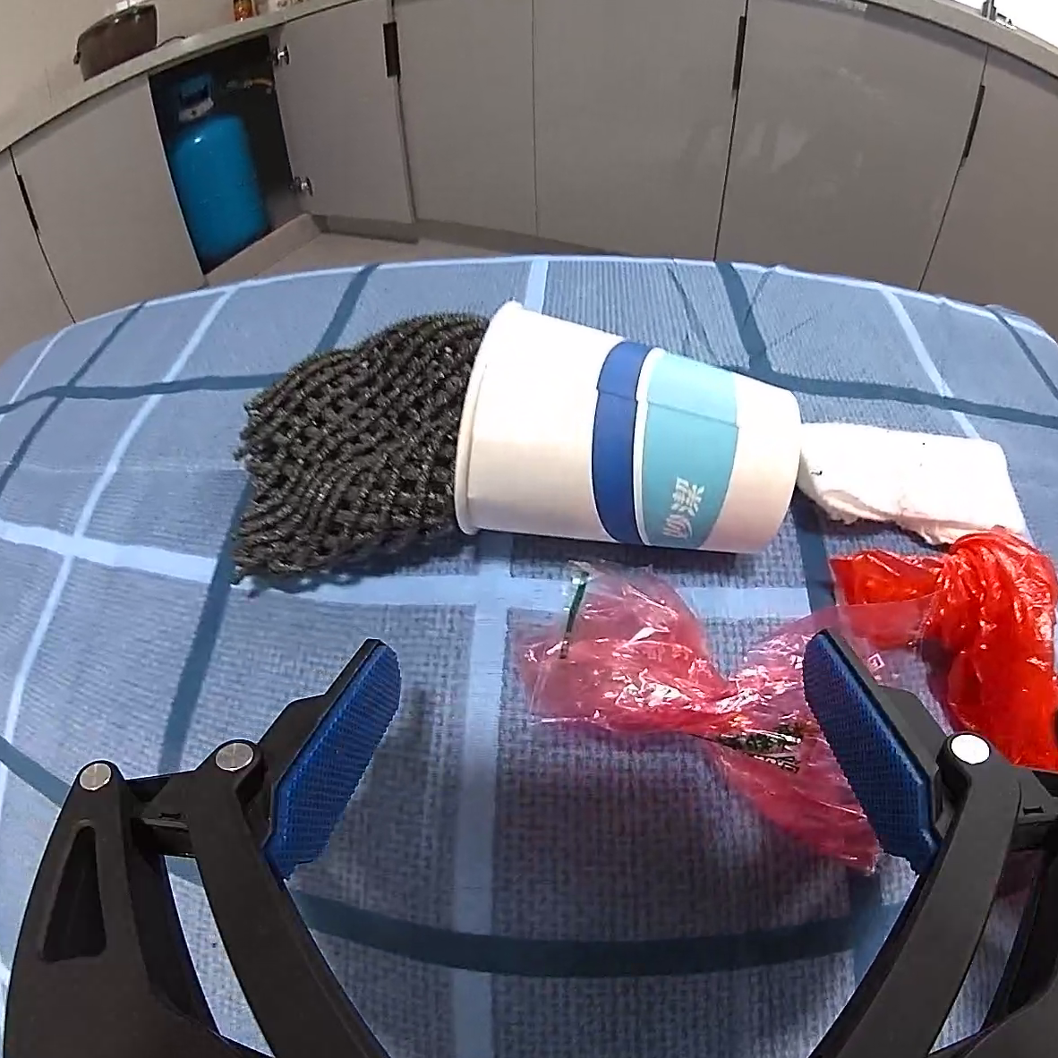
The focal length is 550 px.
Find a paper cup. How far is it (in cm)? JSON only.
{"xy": [590, 434], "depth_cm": 13.6}
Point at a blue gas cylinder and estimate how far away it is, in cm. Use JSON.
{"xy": [211, 167], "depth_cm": 109.9}
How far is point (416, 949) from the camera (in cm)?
9.9
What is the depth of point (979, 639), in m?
0.128
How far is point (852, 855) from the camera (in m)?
0.115
